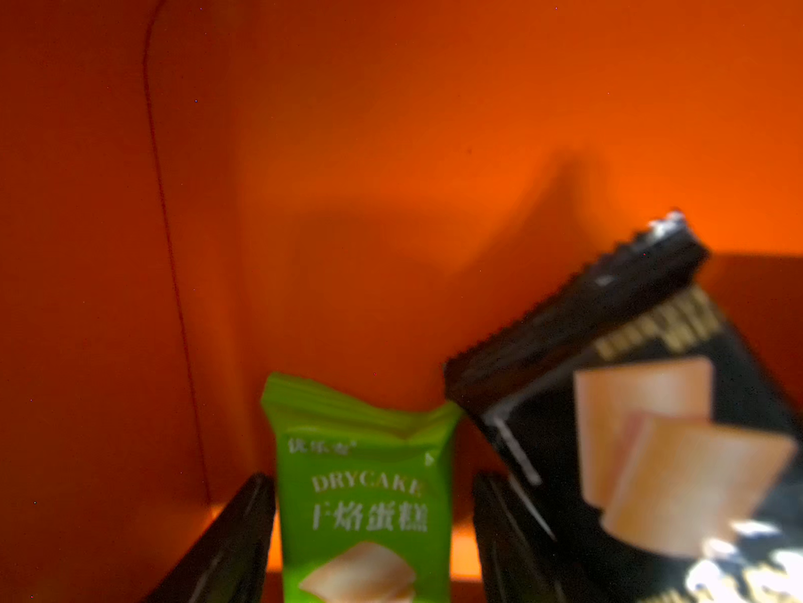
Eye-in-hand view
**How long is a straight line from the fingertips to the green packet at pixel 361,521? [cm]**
1.1

